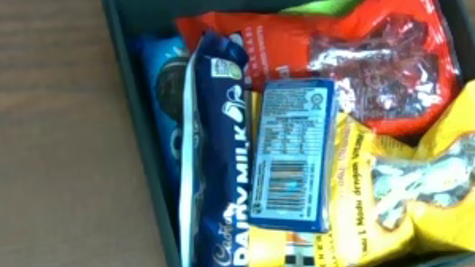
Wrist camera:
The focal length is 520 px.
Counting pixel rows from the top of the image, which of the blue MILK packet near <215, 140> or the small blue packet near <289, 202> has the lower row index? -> The blue MILK packet
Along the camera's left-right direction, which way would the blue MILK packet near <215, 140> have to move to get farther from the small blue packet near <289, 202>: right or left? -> Left
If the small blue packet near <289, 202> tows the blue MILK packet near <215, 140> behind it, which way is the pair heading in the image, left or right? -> Right
